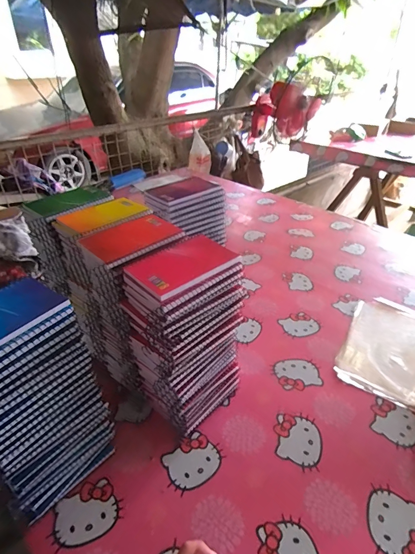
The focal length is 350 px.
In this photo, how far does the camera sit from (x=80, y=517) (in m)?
0.453

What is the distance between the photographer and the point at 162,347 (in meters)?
0.411

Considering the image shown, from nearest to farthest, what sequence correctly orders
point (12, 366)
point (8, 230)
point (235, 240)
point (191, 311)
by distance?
1. point (12, 366)
2. point (191, 311)
3. point (8, 230)
4. point (235, 240)

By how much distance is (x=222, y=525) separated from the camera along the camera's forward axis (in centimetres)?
44.3

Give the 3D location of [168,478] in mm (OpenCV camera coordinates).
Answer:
(-56, 286, 491)

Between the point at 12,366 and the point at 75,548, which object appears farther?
the point at 75,548

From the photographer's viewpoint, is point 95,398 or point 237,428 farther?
point 237,428

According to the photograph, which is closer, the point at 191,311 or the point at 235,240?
the point at 191,311

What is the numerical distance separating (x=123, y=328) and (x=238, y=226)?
78.5 cm

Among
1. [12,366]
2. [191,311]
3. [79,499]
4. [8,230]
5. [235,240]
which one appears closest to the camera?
[12,366]

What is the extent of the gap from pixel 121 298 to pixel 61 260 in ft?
0.625

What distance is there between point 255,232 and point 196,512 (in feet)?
2.730

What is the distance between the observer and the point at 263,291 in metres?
0.860

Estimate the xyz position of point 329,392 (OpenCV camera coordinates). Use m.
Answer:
(0.216, 0.204, 0.611)

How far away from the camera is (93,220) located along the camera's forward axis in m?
0.585

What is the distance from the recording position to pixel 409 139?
8.016 feet

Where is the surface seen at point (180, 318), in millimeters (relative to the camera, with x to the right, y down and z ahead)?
(-33, 50, 411)

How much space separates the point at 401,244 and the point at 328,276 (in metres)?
0.340

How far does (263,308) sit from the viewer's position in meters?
0.807

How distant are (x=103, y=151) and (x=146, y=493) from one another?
4.459 feet

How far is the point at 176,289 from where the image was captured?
402mm

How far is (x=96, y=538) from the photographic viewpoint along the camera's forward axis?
434mm

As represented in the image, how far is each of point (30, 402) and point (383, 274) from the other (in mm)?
875
